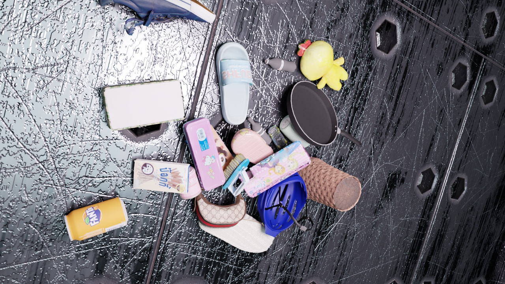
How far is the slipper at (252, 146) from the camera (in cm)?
113.2
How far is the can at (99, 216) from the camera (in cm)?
94.4
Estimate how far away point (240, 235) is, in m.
1.155
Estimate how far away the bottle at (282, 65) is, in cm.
114.6
